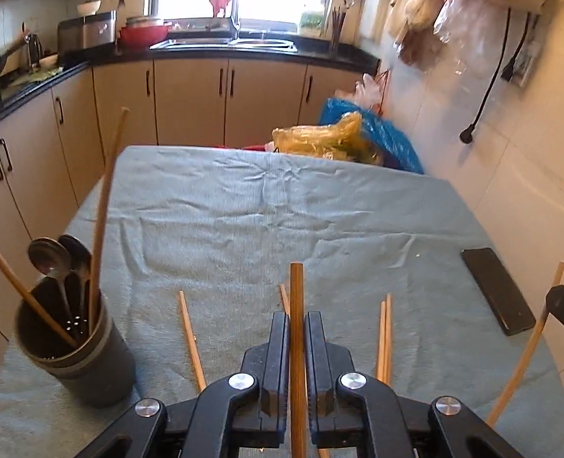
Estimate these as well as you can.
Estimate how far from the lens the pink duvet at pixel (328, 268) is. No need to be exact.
There isn't a pink duvet in this view.
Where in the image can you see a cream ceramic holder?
No cream ceramic holder in view, so I can't say.
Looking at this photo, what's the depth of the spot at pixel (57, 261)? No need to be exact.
Along the camera's viewing axis, the spot at pixel (57, 261) is 18 centimetres out.
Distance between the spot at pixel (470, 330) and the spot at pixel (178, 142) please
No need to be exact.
Straight-line distance, the spot at pixel (470, 330) to the spot at pixel (178, 142): 156 centimetres.
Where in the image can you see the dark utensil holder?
(76, 356)
